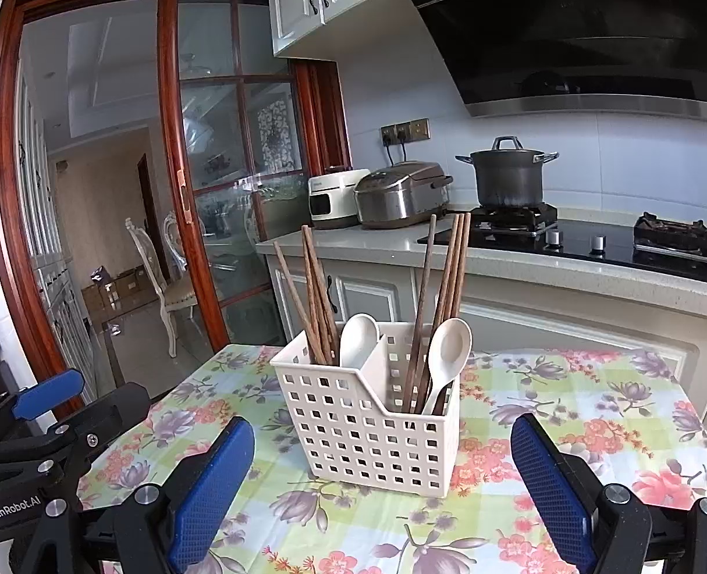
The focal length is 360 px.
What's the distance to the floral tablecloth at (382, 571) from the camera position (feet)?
0.7 ft.
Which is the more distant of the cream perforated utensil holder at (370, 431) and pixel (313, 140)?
Pixel (313, 140).
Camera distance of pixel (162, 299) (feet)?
8.0 ft.
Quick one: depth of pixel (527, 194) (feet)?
2.8 ft.
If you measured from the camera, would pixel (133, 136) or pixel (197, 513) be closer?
Pixel (197, 513).
